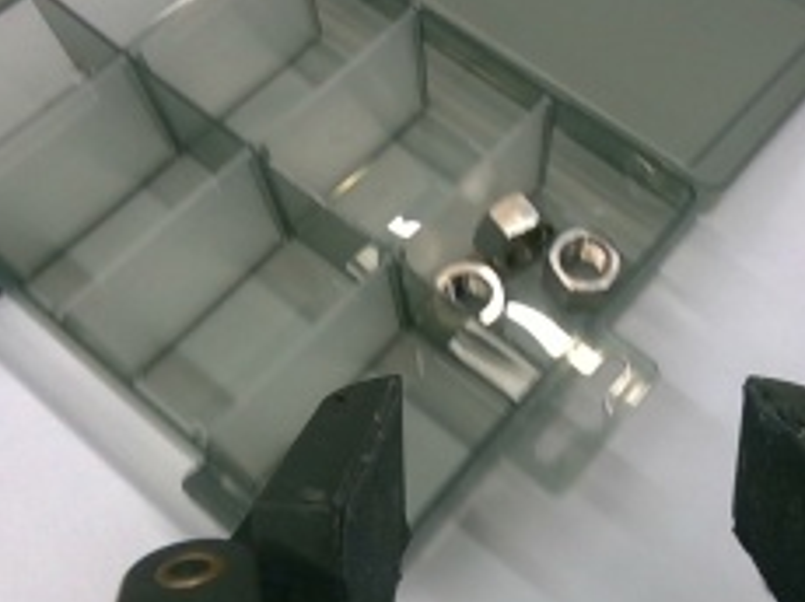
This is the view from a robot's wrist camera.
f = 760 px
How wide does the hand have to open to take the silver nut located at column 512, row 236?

approx. 2.0 cm

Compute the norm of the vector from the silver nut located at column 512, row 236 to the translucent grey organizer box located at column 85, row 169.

approx. 12.3 cm

